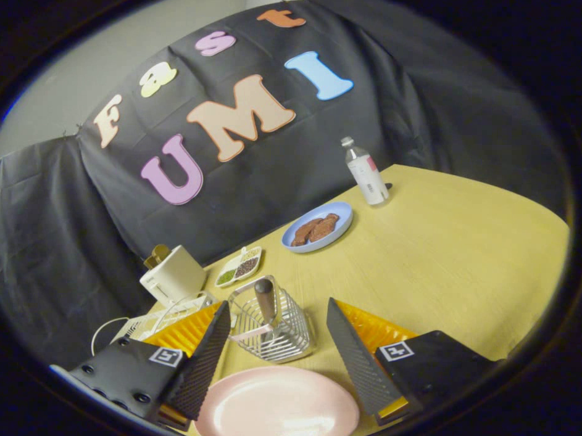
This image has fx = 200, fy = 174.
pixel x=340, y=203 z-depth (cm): 52.0
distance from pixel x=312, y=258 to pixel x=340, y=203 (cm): 20.1
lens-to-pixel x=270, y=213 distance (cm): 82.9
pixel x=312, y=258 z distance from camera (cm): 40.5
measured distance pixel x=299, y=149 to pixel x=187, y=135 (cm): 48.2
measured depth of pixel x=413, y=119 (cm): 58.2
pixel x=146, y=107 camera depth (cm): 66.3
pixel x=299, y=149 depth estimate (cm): 72.3
